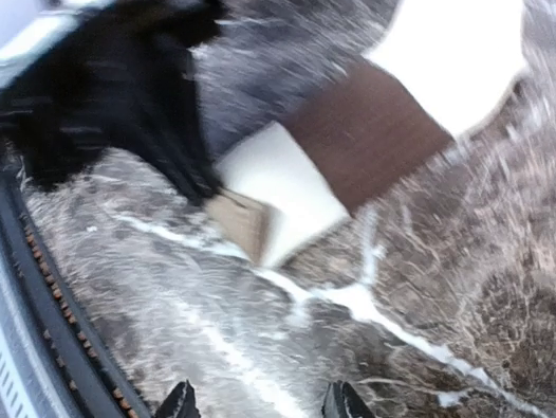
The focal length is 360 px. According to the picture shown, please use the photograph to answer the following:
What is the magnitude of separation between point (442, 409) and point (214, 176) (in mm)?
149

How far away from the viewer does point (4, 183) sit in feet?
1.06

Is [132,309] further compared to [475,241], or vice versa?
[132,309]

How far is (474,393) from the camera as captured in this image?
0.381 ft

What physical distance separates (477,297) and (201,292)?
0.429 ft

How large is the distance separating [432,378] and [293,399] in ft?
0.20

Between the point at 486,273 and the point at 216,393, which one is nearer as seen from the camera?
the point at 486,273

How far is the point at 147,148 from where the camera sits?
0.490 ft

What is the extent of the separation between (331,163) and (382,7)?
0.398 feet

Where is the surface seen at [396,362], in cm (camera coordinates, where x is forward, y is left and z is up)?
(13.3, -4.9, -6.2)

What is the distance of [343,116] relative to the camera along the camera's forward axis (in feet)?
0.61

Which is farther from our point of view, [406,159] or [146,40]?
[406,159]

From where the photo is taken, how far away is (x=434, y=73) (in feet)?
0.58

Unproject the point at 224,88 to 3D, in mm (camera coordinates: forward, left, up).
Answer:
(231, 35, 80)

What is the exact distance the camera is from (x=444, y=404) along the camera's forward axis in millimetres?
119

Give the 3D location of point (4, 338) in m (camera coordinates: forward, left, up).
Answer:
(0.226, 0.225, -0.106)

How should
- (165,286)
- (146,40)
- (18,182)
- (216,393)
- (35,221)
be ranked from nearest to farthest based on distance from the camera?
(146,40) → (216,393) → (165,286) → (35,221) → (18,182)

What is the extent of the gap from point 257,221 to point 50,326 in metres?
0.18

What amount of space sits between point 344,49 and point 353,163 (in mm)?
81

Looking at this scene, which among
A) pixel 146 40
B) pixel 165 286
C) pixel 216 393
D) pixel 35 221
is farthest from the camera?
pixel 35 221

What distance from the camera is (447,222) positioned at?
146 mm

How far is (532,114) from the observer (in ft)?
0.48

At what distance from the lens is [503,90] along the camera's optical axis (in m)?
0.16
